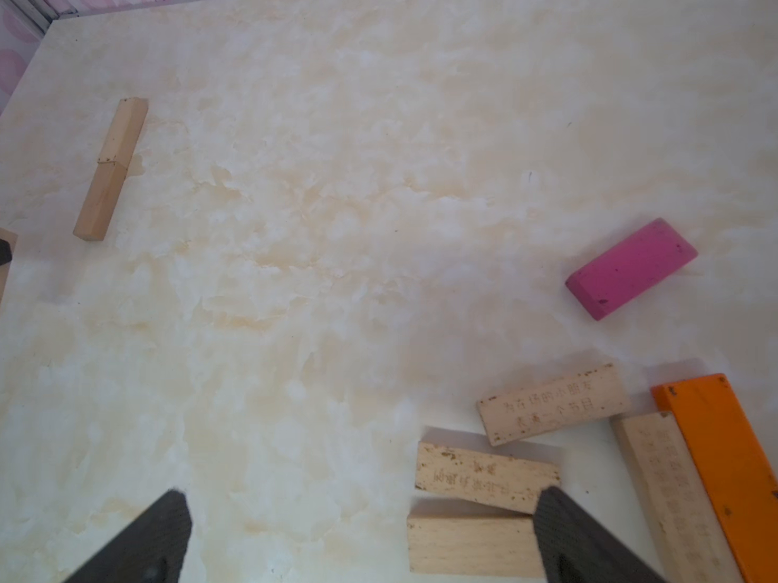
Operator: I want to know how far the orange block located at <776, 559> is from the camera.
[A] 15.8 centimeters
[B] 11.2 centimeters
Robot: A
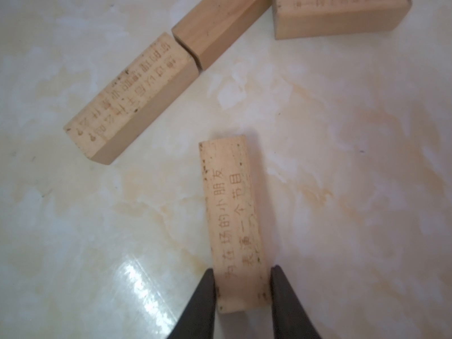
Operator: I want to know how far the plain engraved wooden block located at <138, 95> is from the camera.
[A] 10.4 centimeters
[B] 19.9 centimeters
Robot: A
